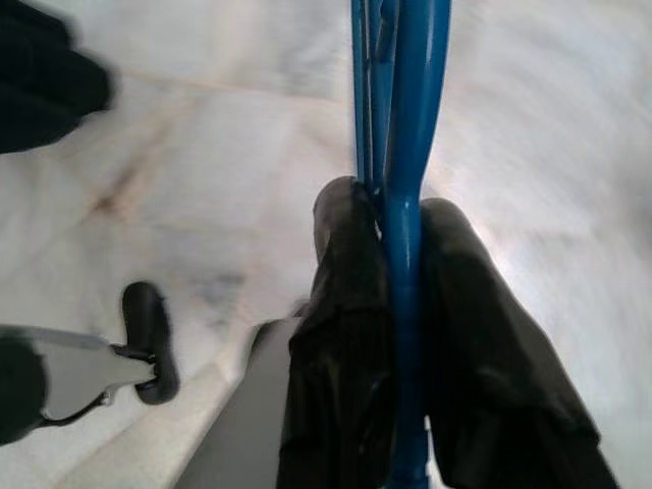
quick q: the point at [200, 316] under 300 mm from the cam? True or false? False
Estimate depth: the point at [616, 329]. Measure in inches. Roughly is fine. 26 in
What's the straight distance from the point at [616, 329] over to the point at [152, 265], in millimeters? 745 mm
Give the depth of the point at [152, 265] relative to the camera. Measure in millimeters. 646 mm
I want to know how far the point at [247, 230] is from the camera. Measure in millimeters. 651 mm
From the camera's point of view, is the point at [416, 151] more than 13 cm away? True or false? False
